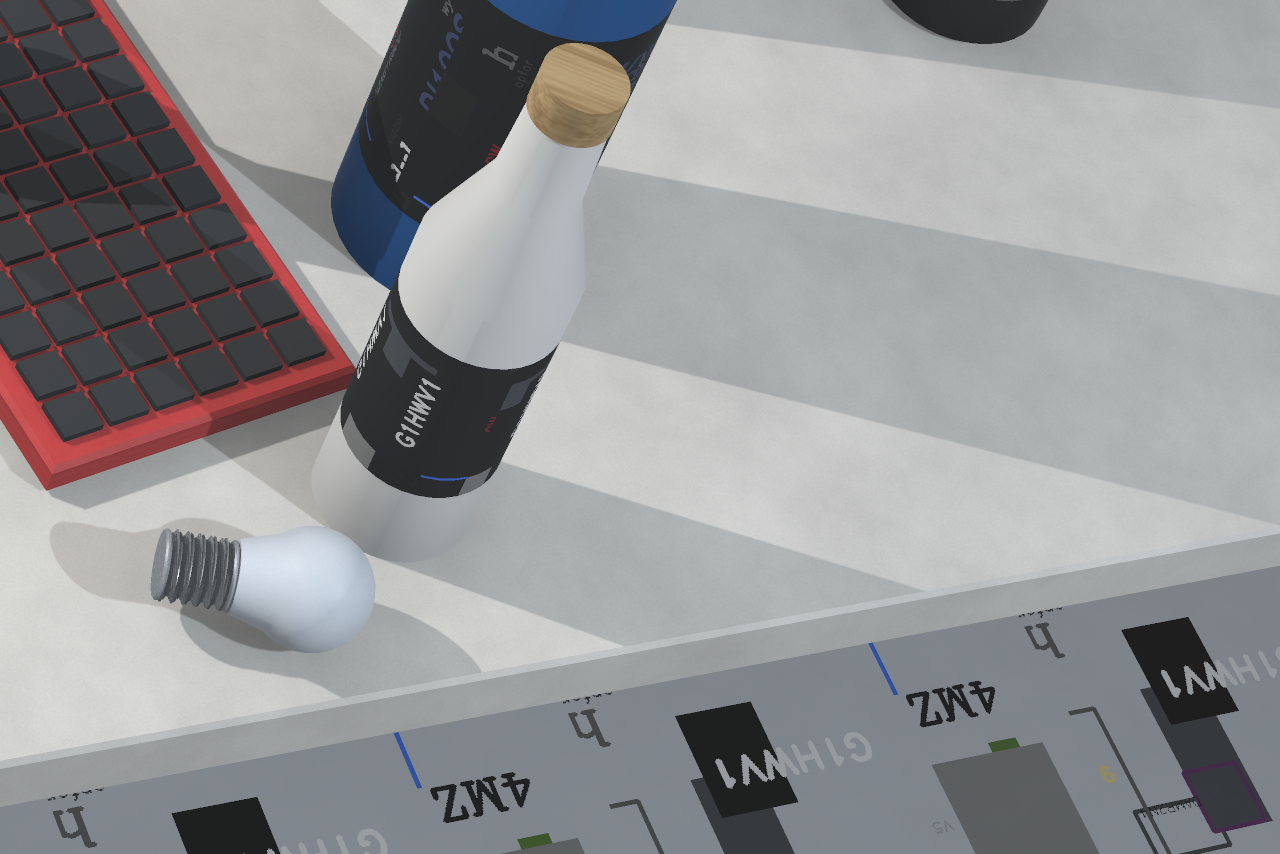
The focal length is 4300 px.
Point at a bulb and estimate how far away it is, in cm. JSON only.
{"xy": [273, 582], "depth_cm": 146.9}
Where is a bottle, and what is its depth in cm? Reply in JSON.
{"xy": [471, 324], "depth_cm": 143.5}
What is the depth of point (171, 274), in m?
1.56
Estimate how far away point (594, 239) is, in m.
1.66
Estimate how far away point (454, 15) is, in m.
1.51
